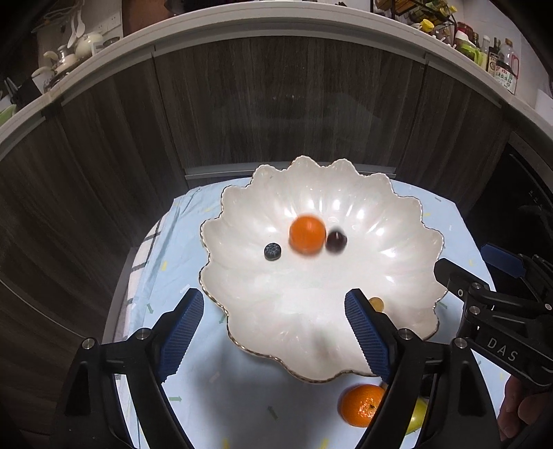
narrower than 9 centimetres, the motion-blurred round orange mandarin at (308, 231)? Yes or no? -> yes
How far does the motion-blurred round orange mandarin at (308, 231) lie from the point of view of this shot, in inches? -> Its depth is about 9.8 inches.
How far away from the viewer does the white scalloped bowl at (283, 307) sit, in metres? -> Somewhere near 0.224 metres.
